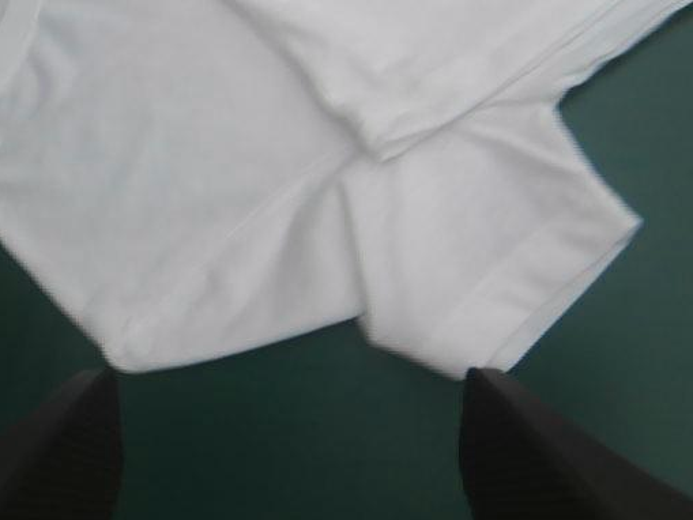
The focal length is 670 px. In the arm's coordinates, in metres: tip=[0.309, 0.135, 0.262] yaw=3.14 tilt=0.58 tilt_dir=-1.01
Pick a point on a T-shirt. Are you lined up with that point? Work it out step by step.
T-shirt: pixel (234, 149)
Going straight down, the gripper lands at: (415, 365)
Offset right in the picture ≈ -0.085 m
Offset up in the picture ≈ 0.099 m
Picture right, in the arm's axes = (cos(yaw), sin(yaw)) = (cos(3.14), sin(3.14)) = (-1.000, 0.002)
Picture up, in the arm's axes = (-sin(yaw), cos(yaw)) = (-0.002, -1.000)
Move = offset right × picture right + offset up × picture up = -0.085 × (-1.000, 0.002) + 0.099 × (-0.002, -1.000) = (0.085, -0.099) m
New position = tip + move = (0.309, 0.135) + (0.085, -0.099) = (0.394, 0.036) m
Distance to move = √(0.085² + (-0.099)²) = 0.130 m
Lined up (within 0.02 m)? 0.130 ≥ 0.02, so no
